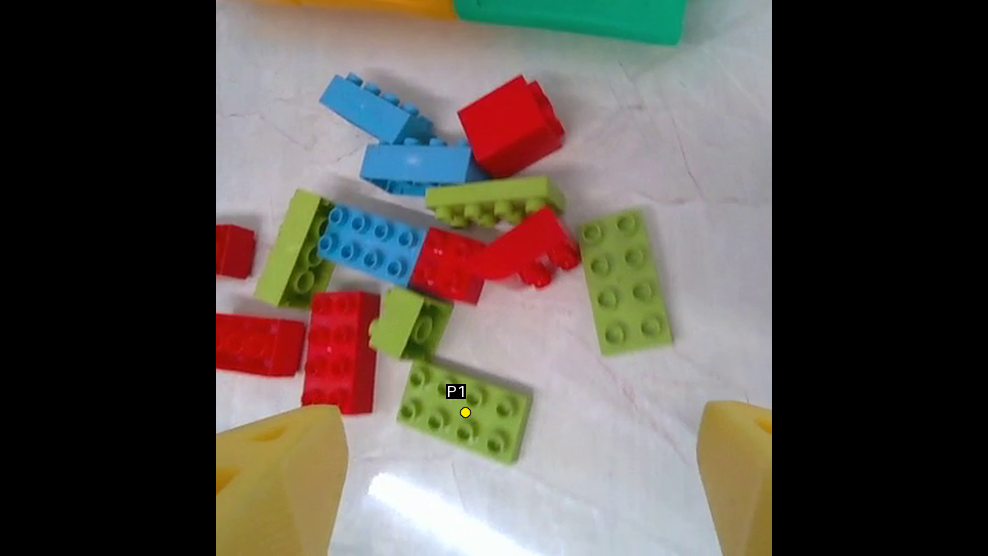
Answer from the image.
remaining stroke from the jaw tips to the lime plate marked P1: 12.4 cm
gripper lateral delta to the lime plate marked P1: Left 2.4 cm
